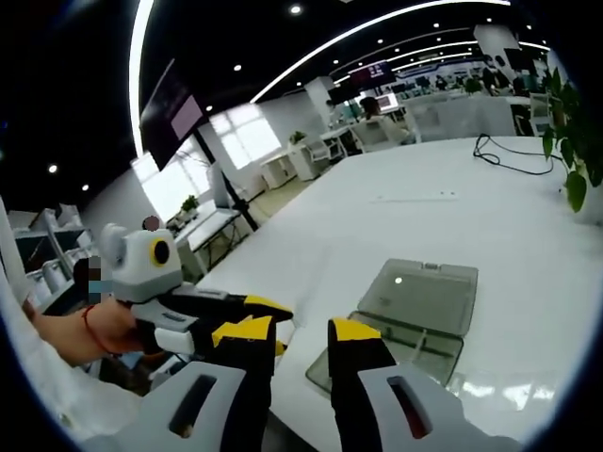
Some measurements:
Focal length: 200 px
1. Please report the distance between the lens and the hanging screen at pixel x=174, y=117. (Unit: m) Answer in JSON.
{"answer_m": 0.632}
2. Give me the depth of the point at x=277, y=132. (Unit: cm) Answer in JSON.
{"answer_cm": 530.6}
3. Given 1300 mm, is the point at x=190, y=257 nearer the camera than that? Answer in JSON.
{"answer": false}
